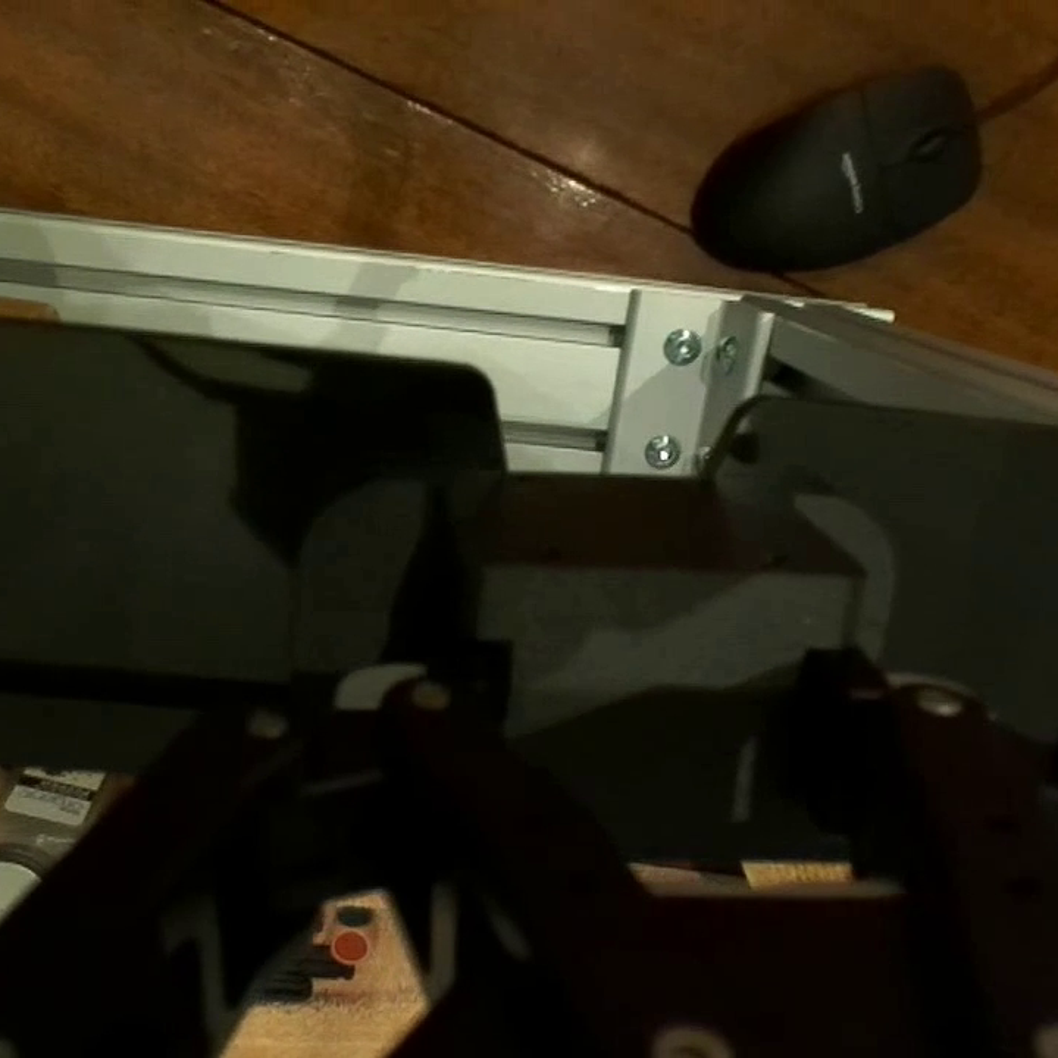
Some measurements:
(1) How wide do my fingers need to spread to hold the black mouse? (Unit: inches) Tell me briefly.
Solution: Roughly 2 in.
